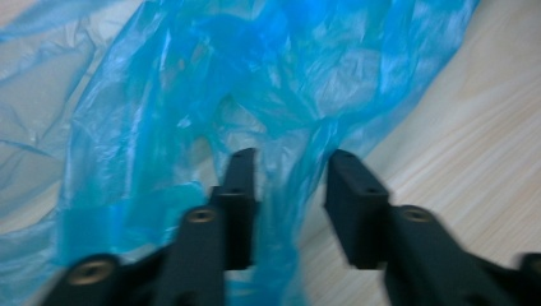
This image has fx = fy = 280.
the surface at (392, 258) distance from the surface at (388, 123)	10.7 centimeters
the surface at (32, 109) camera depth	16.8 centimeters
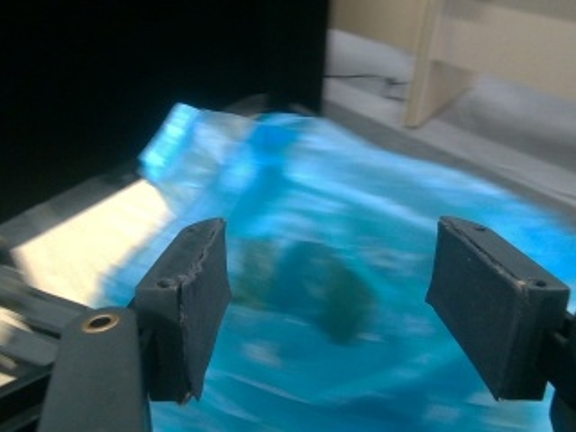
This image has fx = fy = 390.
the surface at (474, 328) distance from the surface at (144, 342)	6.8 centimeters
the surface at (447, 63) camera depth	155.3 centimeters
